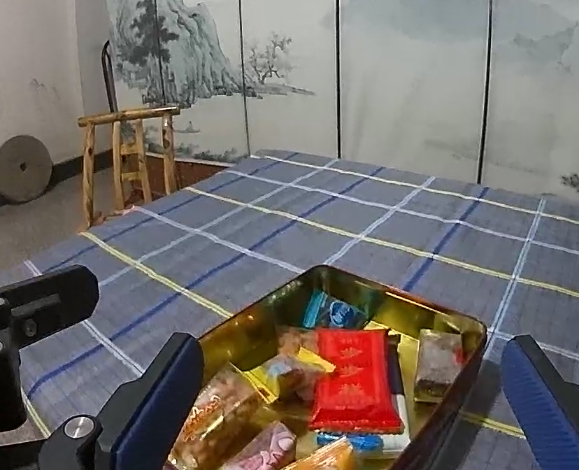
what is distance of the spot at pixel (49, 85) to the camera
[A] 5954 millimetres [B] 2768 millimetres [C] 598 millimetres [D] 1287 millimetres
[B]
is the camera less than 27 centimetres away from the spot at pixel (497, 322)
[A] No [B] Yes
[A]
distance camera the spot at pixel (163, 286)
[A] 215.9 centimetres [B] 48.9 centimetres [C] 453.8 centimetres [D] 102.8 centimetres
[B]
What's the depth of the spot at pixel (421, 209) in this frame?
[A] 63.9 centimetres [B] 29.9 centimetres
[A]
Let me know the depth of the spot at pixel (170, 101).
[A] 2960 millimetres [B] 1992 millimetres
[B]
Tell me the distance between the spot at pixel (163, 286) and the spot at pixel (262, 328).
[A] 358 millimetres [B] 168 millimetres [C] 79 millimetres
[B]
